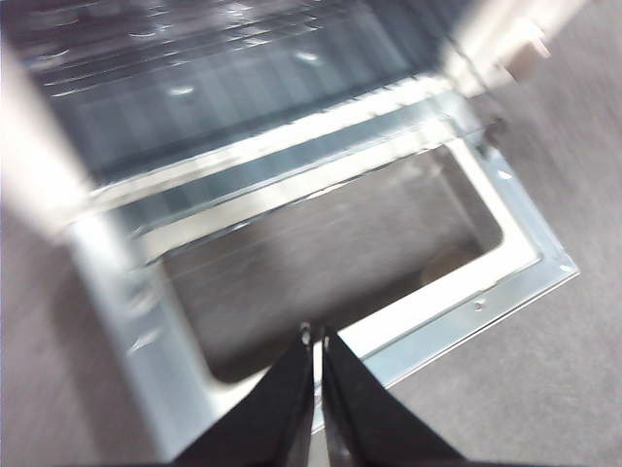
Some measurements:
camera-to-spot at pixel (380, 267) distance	33.0 centimeters.
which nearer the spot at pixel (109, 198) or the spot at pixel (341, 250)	The spot at pixel (109, 198).
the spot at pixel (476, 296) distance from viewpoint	29.3 centimeters.
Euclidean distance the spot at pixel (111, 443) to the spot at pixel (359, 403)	23.5 centimeters.
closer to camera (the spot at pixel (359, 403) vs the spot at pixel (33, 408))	The spot at pixel (359, 403).
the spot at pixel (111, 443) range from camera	25.6 centimeters.
